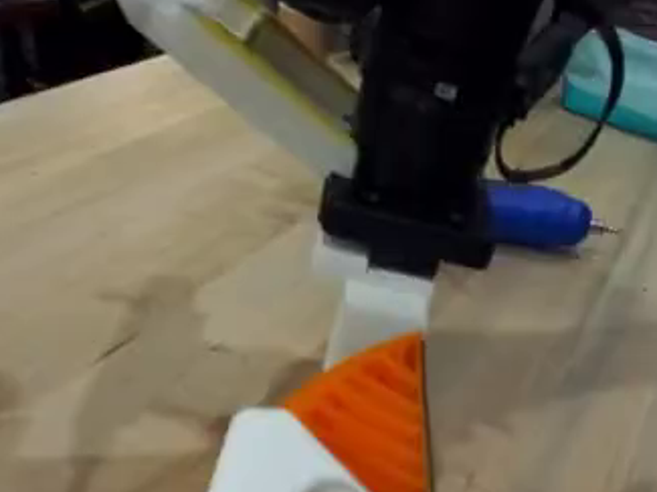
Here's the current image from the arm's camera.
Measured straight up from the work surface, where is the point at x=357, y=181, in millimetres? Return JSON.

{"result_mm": 153}

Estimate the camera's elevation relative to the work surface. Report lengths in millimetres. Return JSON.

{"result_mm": 276}

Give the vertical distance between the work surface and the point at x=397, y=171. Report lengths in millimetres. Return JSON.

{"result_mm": 162}

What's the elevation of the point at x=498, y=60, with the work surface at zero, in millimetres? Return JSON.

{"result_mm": 205}

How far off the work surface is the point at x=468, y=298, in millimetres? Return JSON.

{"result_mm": 0}

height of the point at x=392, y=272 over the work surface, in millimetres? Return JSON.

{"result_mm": 125}

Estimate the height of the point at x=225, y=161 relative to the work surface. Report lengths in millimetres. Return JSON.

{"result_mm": 0}

